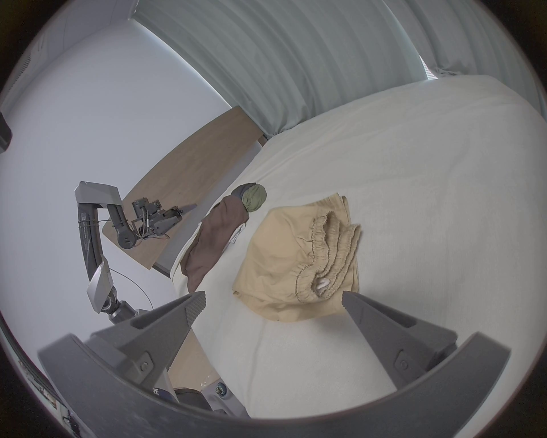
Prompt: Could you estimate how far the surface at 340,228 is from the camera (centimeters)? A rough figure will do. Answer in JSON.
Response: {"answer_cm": 25}

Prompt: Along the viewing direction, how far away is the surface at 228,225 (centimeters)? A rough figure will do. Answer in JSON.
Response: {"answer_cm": 54}

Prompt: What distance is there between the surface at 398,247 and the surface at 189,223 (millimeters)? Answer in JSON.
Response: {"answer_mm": 1073}

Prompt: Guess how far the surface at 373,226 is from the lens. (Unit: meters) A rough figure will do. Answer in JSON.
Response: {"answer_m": 0.22}

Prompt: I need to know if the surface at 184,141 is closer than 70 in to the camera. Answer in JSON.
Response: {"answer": true}

